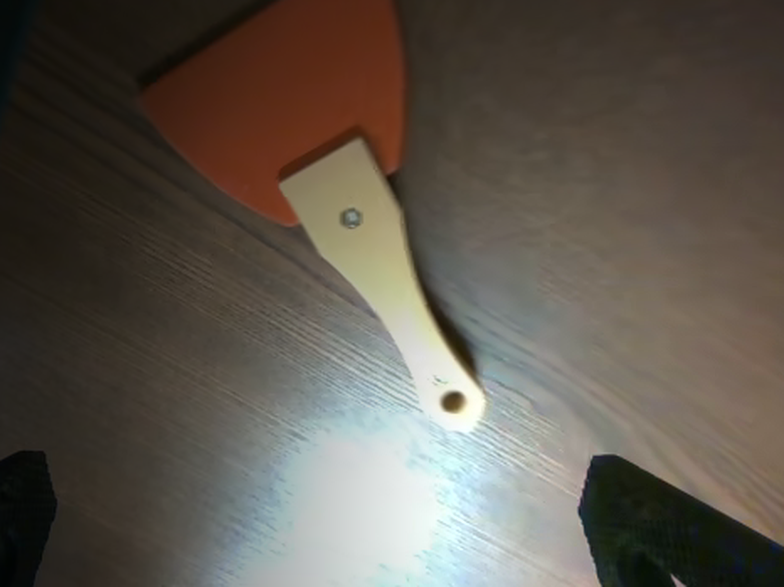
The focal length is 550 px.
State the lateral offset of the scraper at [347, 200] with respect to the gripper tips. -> Right 1.0 centimetres
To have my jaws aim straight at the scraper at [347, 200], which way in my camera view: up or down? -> Up
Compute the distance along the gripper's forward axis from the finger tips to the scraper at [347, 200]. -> About 12.1 centimetres
